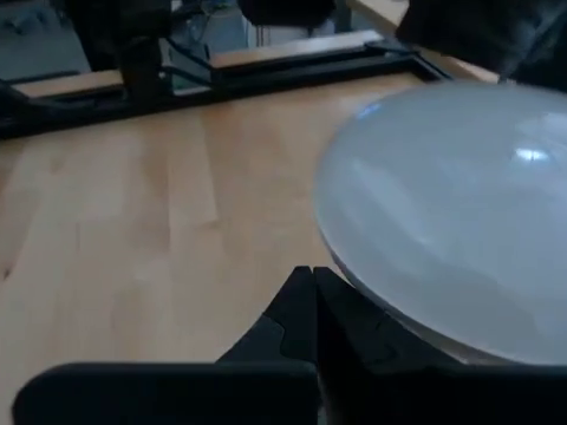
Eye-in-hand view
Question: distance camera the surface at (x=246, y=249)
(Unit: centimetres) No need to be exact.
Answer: about 31 cm

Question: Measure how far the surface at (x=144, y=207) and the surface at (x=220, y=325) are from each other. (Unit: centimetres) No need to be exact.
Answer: about 15 cm

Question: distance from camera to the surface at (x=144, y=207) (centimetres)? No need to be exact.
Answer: about 36 cm

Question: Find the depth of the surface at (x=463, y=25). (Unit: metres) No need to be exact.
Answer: about 0.14 m

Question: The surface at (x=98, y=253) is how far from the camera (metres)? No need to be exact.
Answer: about 0.32 m

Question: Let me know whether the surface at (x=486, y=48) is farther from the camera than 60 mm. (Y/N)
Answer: Y

